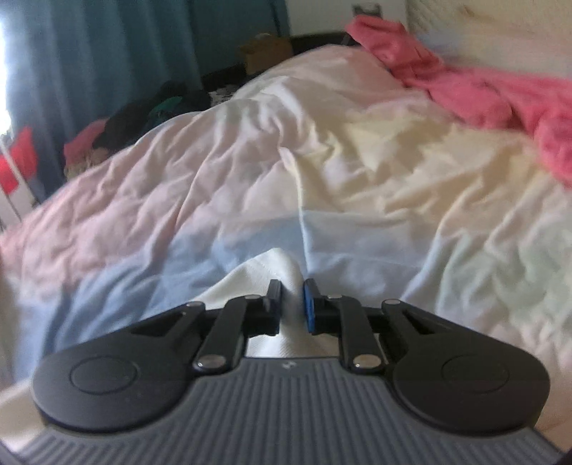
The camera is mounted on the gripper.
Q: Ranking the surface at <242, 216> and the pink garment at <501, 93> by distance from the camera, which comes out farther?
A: The farther one is the pink garment at <501, 93>.
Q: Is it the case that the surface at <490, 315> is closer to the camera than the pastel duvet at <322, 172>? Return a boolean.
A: True
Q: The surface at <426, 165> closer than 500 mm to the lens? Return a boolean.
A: True
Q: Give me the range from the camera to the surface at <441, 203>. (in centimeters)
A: It's roughly 23.5 cm from the lens.
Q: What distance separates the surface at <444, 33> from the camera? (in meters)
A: It's about 0.550 m away.
